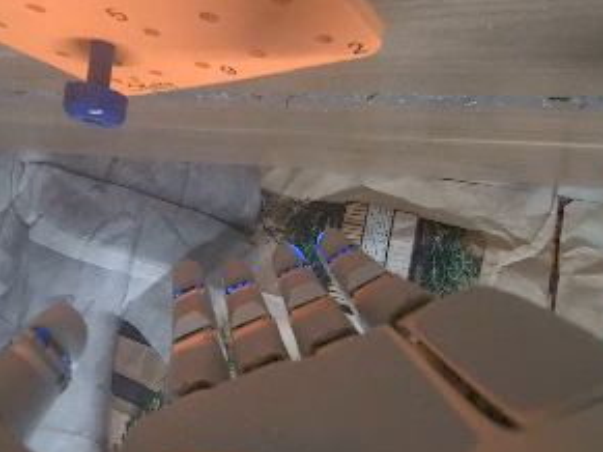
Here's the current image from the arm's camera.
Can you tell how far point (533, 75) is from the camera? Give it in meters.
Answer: 0.278m
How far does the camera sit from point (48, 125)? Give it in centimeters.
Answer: 51.6cm
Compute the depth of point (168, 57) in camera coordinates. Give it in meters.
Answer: 0.266m
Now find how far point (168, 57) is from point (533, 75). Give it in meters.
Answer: 0.206m
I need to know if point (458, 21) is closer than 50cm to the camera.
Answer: yes
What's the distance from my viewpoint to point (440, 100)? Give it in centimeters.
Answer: 32.4cm
